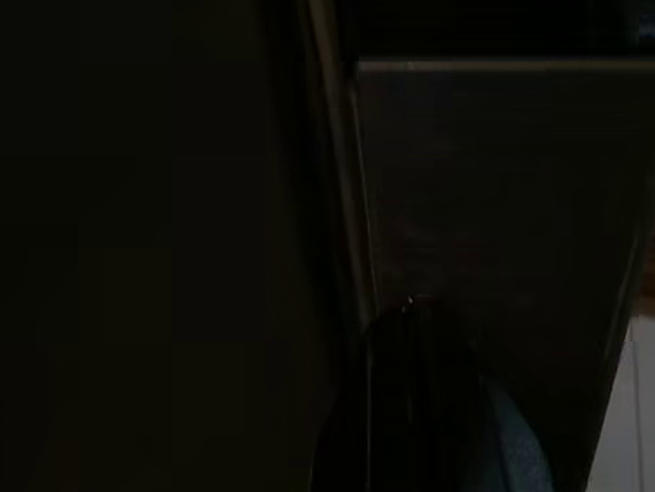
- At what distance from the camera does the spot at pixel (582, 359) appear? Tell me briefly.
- About 10.7 cm.
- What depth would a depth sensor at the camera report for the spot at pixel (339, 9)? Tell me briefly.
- The spot at pixel (339, 9) sits about 8.2 cm away.
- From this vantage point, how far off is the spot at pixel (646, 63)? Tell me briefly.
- About 7.2 cm.
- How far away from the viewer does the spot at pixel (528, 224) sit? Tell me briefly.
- 8.9 cm or so.
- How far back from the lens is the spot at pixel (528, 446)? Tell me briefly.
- I'd estimate 7.4 cm.
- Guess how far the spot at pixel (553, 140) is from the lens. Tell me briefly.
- 7.9 cm.
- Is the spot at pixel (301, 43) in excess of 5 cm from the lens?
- Yep
